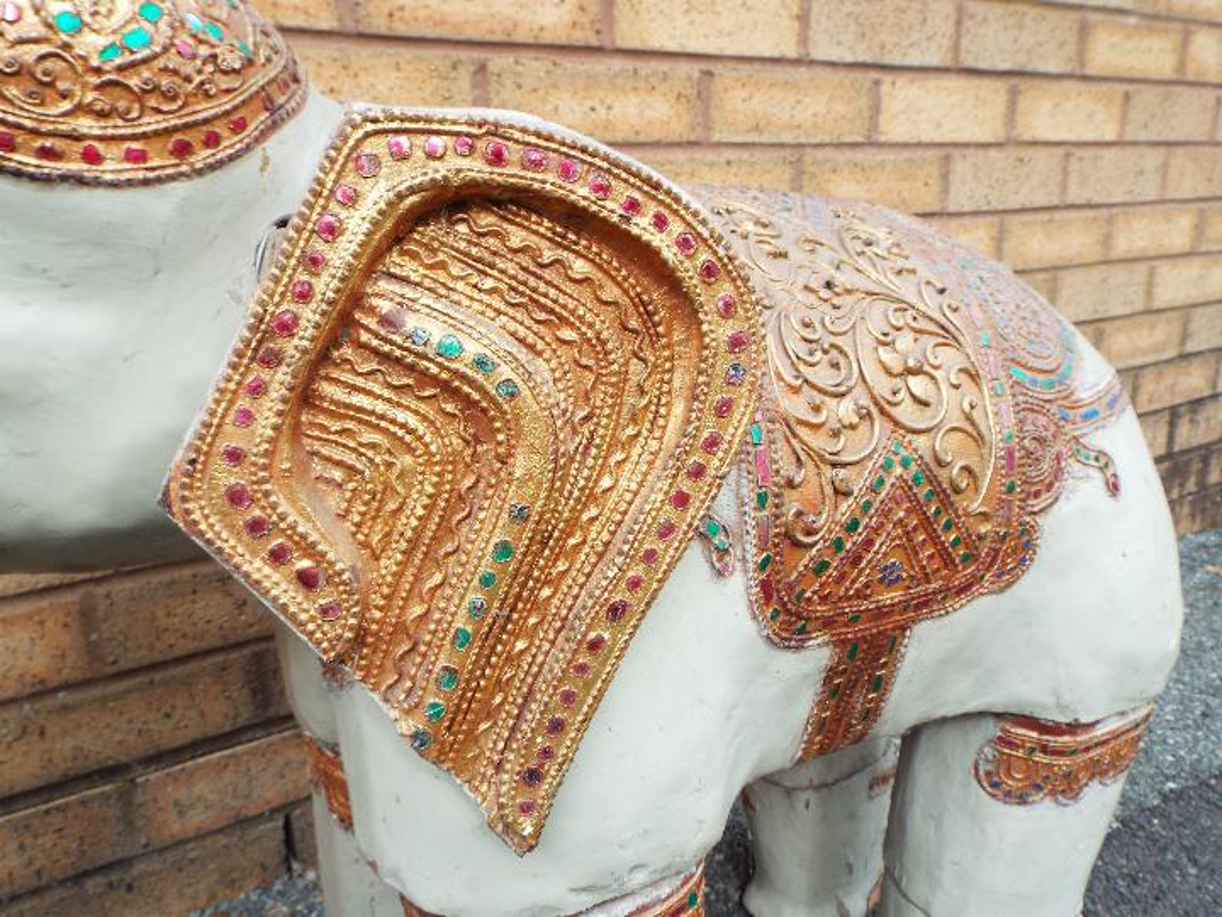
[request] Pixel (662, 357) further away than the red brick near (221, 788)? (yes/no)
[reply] no
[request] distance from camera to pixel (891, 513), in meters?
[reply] It's about 0.78 m away.
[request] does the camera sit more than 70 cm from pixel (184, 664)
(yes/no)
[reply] yes
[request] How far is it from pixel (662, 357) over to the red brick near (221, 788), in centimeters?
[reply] Just about 82 cm.
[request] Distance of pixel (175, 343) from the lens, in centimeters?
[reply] Pixel (175, 343) sits about 67 cm away.
